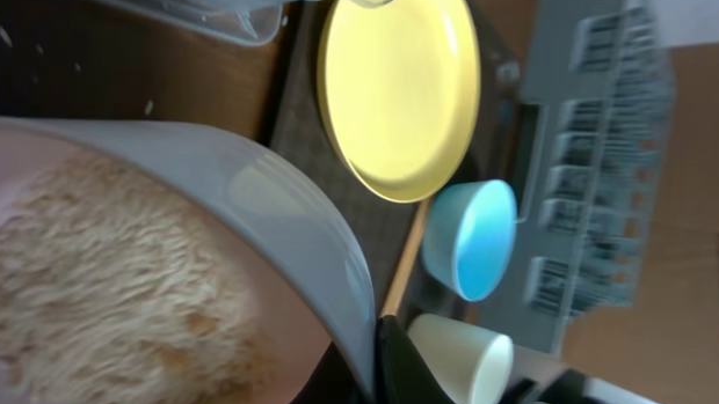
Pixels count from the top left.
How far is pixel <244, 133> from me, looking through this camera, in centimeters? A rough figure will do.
22 cm
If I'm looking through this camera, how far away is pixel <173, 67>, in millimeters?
187 mm
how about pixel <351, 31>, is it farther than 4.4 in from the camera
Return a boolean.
true
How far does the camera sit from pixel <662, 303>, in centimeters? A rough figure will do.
82 cm
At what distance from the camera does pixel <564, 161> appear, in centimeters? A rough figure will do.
43 cm
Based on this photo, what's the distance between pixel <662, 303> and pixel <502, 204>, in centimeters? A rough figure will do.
72 cm
